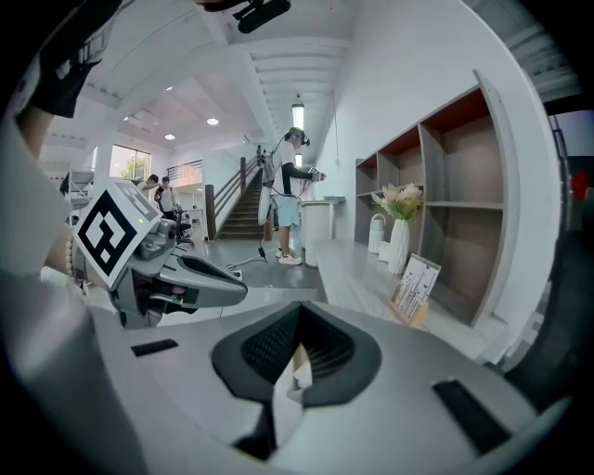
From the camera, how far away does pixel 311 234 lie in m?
1.55

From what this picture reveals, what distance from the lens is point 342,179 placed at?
161.4 centimetres

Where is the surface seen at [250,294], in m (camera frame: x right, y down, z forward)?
(-0.422, 0.497, 1.098)

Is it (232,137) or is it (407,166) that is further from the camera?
(232,137)

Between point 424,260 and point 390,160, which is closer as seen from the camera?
point 424,260

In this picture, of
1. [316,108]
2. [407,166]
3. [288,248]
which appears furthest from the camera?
[316,108]

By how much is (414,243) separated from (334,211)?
1.54 meters

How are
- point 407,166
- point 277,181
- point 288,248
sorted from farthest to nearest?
point 288,248, point 277,181, point 407,166

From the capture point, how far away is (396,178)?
0.61 metres

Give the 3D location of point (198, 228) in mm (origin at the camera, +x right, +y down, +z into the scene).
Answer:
(-2367, -166, 2841)

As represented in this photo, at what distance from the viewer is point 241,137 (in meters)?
4.29

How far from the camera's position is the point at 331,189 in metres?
2.13

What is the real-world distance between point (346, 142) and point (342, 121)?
1.165ft

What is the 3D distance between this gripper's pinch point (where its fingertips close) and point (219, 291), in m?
0.08

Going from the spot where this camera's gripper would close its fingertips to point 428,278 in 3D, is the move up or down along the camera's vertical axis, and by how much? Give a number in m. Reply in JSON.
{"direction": "down", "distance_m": 0.038}

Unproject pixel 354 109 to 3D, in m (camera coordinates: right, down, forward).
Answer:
(0.509, -1.189, 1.010)

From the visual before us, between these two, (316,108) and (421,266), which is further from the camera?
(316,108)

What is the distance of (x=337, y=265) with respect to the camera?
0.59 meters

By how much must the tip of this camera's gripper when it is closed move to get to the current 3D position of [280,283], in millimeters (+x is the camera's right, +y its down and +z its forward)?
(-176, 398, 1175)

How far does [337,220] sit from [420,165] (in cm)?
145.9

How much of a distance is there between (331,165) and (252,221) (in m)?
2.22

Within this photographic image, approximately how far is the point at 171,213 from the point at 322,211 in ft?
9.79

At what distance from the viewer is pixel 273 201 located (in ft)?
5.03

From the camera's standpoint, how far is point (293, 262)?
5.429 feet

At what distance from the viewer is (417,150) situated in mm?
452

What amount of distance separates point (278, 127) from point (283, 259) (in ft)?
9.28

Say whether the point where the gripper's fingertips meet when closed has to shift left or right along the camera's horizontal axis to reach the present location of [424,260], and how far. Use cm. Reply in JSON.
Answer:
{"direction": "right", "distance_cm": 28.5}
